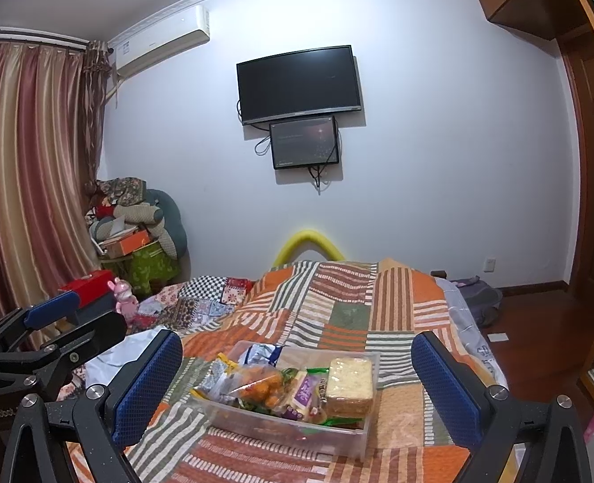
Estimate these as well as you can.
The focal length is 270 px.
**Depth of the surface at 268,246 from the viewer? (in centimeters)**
182.1

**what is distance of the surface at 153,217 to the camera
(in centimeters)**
168.2

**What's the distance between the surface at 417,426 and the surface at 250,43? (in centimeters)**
203.7

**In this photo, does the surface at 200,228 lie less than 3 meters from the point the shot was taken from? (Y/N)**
Y

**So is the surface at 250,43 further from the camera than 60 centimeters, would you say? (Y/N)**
Y

